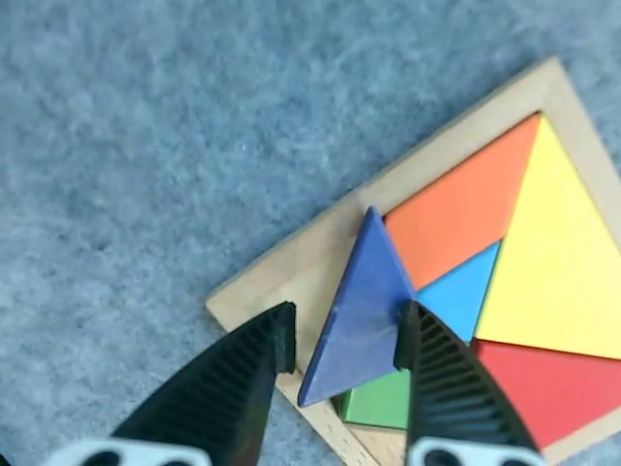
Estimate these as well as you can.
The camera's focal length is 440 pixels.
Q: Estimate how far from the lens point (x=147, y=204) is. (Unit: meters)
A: 0.14 m.
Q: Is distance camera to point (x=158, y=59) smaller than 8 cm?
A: No.
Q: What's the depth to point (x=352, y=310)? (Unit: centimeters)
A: 13 cm.
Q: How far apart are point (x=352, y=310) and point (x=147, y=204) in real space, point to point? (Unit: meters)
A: 0.07 m.
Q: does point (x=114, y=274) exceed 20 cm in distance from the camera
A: No.
